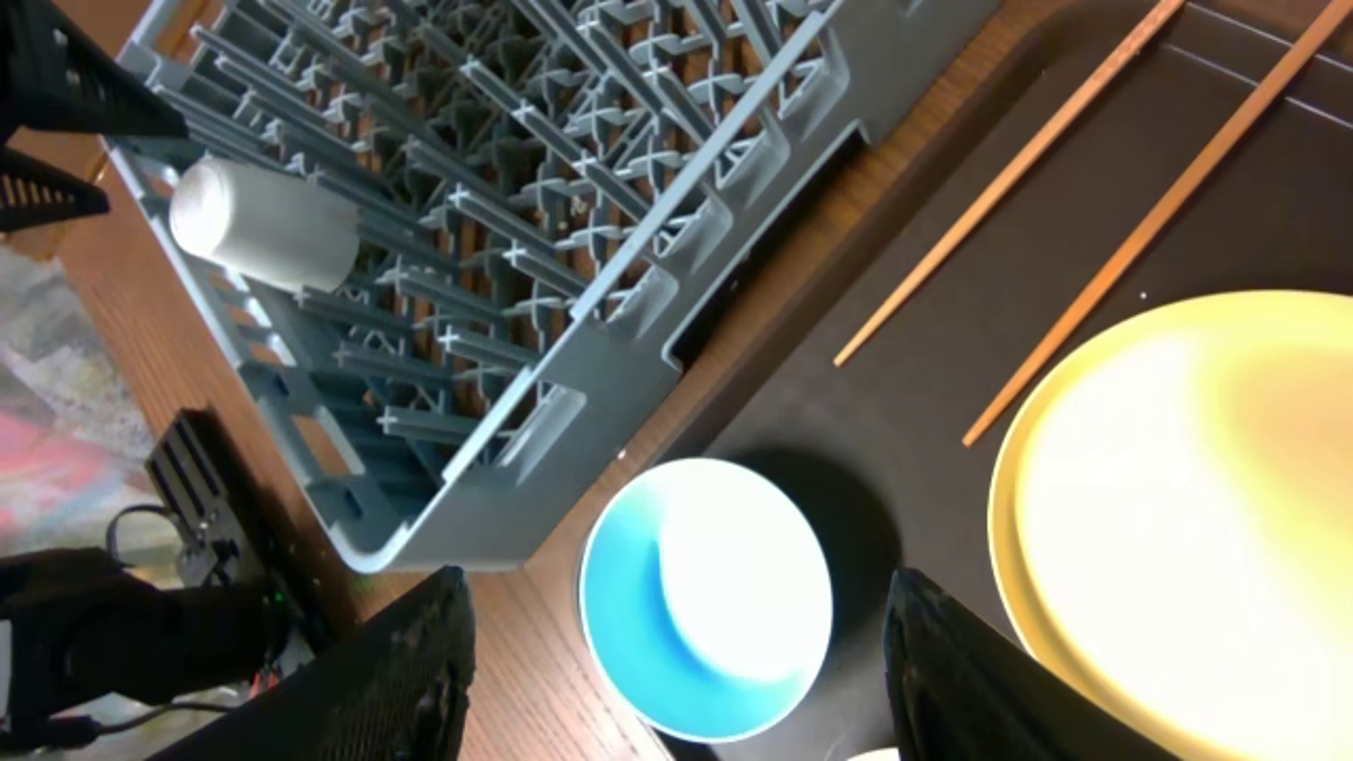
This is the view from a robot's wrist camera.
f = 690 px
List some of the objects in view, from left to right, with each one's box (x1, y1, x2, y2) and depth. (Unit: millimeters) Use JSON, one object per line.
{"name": "gray dish rack", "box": [110, 0, 996, 573], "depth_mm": 417}
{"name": "white cup", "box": [169, 159, 359, 292], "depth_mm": 407}
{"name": "blue bowl", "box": [579, 459, 831, 744], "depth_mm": 334}
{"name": "yellow plate", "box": [989, 292, 1353, 759], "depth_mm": 269}

